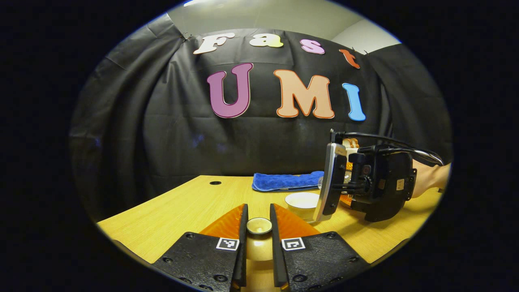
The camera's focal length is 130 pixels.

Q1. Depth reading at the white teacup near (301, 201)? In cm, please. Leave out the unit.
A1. 23.7

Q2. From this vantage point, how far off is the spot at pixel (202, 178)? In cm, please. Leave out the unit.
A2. 61.5

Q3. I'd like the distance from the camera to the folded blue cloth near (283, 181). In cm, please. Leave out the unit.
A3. 44.1

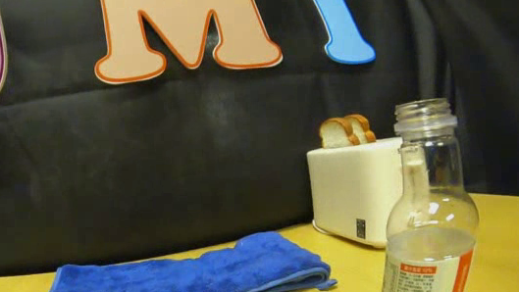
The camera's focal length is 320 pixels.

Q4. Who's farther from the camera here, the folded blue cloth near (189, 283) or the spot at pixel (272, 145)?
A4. spot at pixel (272, 145)

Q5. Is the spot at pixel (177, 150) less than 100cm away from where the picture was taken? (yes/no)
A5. Yes.

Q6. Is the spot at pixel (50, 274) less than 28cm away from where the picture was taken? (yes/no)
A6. No.

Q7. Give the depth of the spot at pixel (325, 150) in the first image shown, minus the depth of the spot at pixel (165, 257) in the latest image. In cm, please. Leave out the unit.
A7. 16.0

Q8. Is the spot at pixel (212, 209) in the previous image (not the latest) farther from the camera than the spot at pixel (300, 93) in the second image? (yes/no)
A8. No.

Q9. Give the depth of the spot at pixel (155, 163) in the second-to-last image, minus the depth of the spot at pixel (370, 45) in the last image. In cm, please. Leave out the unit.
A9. -17.2

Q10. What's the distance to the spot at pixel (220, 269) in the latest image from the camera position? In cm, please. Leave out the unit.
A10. 32.7

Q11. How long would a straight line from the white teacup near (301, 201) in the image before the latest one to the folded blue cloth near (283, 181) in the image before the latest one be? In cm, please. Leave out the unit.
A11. 20.4

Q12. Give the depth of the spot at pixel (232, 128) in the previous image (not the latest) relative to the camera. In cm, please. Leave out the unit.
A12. 63.8

